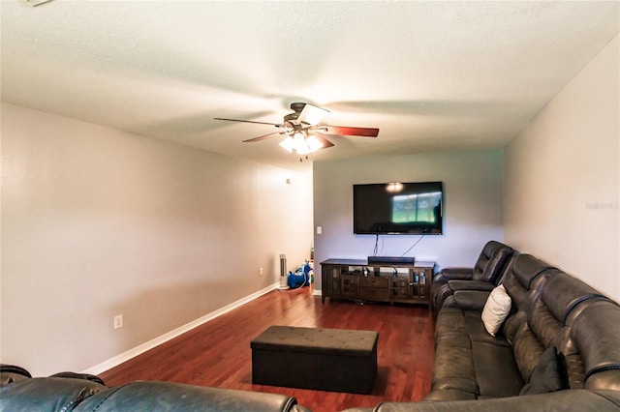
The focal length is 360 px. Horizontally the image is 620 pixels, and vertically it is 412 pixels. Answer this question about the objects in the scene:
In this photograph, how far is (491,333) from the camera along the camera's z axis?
2.79 m

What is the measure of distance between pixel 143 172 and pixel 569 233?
3855mm

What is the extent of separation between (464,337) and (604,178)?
4.74 feet

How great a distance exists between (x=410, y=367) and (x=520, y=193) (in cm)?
228

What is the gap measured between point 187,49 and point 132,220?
2.36m

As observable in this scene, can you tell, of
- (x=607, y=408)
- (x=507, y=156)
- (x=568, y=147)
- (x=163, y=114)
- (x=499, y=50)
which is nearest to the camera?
(x=607, y=408)

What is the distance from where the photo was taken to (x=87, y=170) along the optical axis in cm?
327

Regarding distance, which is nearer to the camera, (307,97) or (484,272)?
(307,97)

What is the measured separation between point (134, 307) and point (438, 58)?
139 inches

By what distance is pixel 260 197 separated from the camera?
621 cm

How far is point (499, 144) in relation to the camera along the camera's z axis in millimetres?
4746

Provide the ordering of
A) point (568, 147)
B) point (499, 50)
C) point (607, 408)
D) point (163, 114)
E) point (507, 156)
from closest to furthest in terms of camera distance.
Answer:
point (607, 408), point (499, 50), point (568, 147), point (163, 114), point (507, 156)

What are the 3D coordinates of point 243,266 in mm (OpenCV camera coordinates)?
(-1038, 947, 5676)

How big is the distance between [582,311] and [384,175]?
13.6 ft

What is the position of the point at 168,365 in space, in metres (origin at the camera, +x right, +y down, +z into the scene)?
(-1.32, 1.48, 3.38)

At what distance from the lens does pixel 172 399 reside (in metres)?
0.82

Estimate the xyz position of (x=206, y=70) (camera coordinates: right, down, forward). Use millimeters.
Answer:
(-622, -821, 2188)

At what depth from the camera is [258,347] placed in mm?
2947

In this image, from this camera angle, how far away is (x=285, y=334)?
3125mm

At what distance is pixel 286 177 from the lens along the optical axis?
23.9 feet

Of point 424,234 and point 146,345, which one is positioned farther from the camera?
point 424,234

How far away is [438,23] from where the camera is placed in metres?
1.67

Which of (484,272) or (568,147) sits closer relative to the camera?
(568,147)
